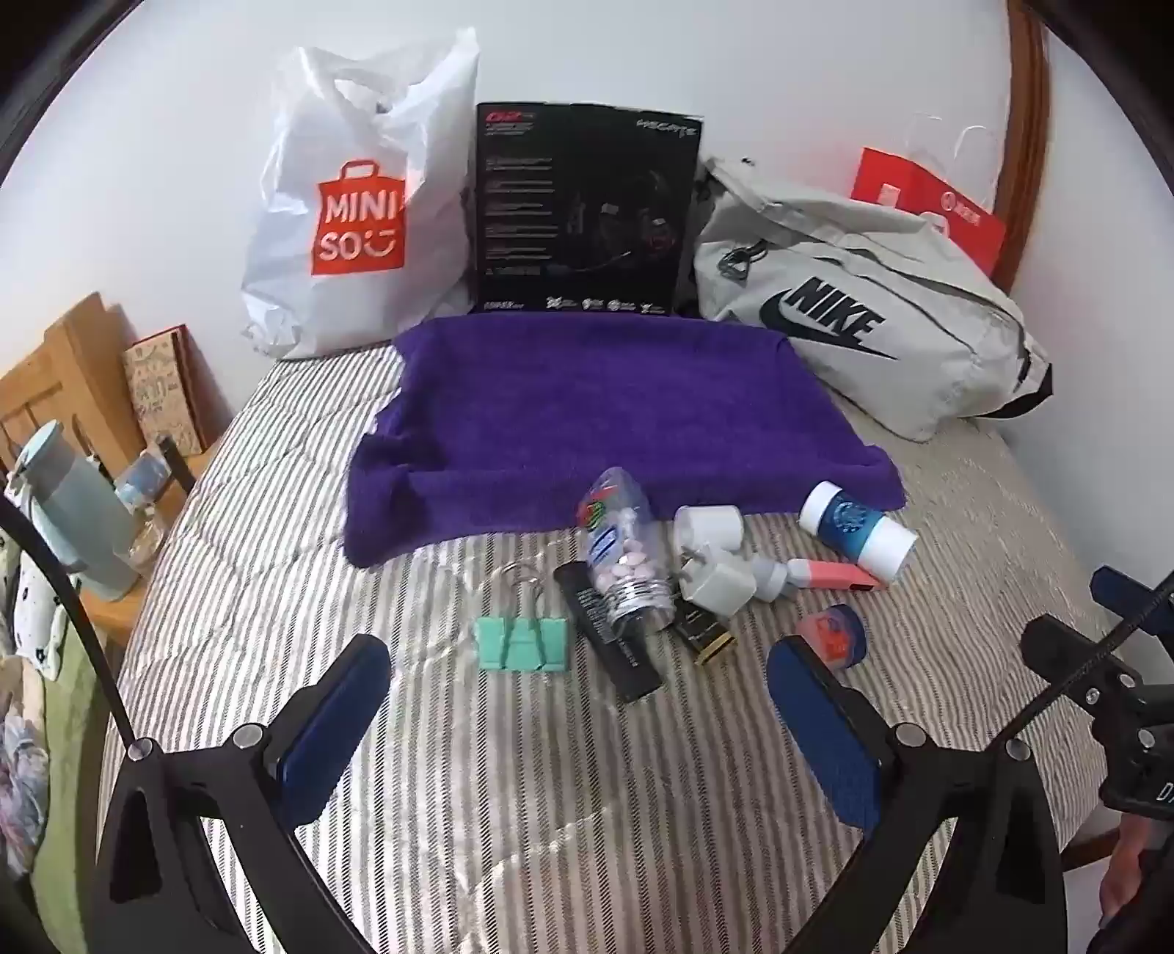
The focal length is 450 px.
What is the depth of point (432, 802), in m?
0.159
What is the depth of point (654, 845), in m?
0.152
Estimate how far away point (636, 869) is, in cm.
14.4
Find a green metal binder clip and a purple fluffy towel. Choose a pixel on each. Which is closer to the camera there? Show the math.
Green metal binder clip: pixel (523, 643), depth ≈ 20.5 cm
Purple fluffy towel: pixel (511, 412), depth ≈ 32.9 cm
Compare the depths: 20.5 < 32.9
Answer: green metal binder clip
